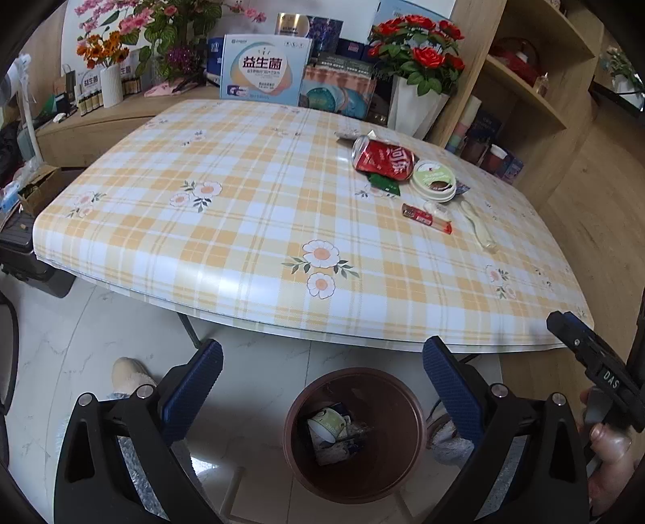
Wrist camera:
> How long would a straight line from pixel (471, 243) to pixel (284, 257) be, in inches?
Roughly 11.5 in in a straight line.
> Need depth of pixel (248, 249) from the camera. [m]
Its depth is about 0.243 m.
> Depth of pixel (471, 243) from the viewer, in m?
Depth: 0.342 m.
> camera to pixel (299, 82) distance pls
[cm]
Roughly 59.1 cm.
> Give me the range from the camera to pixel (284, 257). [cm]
Somewhere near 24.6 cm.
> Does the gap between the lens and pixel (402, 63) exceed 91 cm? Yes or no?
no
